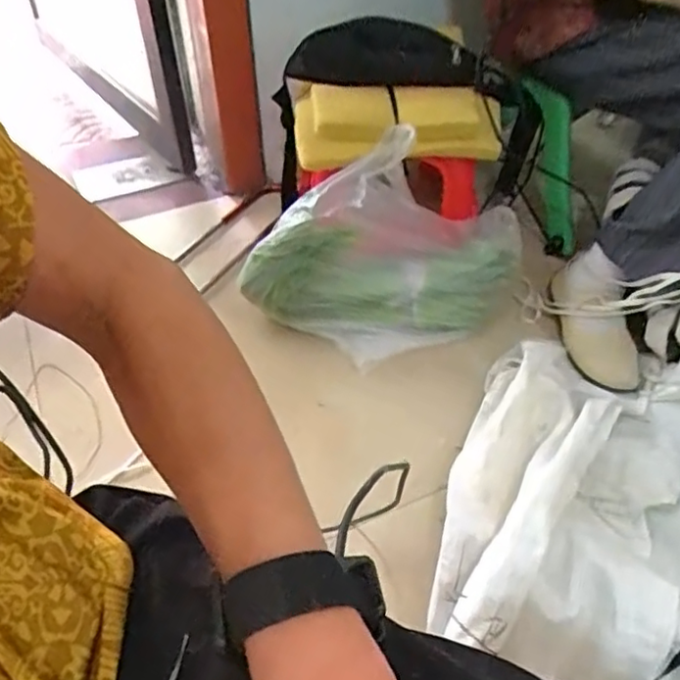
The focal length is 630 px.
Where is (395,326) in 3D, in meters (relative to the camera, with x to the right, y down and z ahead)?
(0.084, -0.020, 0.956)

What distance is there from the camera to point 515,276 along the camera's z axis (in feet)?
3.260

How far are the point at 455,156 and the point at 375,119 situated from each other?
0.129 m

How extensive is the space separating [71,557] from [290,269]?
62.5cm

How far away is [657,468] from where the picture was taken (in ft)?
2.417

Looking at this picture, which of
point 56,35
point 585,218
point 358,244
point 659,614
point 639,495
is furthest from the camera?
point 56,35

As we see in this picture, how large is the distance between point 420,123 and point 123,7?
640 mm

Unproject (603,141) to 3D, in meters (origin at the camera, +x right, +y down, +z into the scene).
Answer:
(0.491, -0.371, 1.175)

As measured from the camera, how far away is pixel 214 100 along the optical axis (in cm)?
114.5

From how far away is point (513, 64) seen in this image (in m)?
0.862

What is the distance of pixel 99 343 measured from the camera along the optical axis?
10.97 inches

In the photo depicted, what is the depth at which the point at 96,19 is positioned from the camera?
1382 millimetres

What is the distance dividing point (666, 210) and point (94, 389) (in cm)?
79.5

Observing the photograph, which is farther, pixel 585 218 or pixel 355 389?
pixel 585 218

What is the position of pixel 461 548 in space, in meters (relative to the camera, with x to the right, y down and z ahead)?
(0.121, 0.208, 0.629)

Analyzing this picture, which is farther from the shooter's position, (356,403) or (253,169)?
(253,169)

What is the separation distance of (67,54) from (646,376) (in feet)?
5.173

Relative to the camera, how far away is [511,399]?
74.9 cm

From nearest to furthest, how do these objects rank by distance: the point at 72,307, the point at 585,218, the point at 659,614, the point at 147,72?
the point at 72,307, the point at 659,614, the point at 585,218, the point at 147,72

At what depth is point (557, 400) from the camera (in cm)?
78.8

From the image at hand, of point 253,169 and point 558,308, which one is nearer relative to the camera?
point 558,308

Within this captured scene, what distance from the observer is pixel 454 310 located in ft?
3.131

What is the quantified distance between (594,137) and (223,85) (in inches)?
26.83
